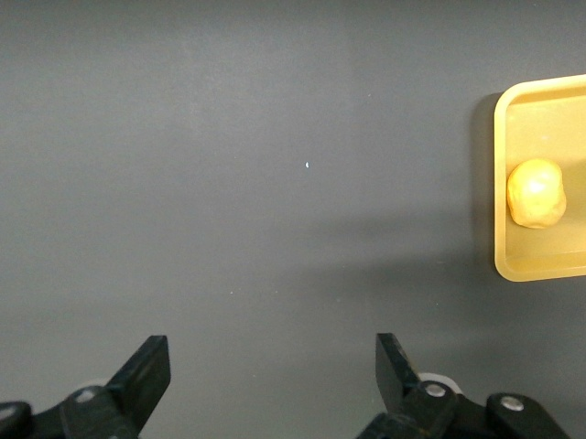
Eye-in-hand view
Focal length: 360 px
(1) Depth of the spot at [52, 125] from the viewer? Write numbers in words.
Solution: forty-eight centimetres
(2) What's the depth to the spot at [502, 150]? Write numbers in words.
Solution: forty-five centimetres
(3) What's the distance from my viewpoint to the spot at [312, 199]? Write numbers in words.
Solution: forty-nine centimetres
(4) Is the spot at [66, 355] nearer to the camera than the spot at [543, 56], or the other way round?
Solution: the spot at [543, 56]
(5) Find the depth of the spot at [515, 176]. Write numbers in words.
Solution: forty-six centimetres
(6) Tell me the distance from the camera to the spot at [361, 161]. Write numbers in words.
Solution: forty-eight centimetres
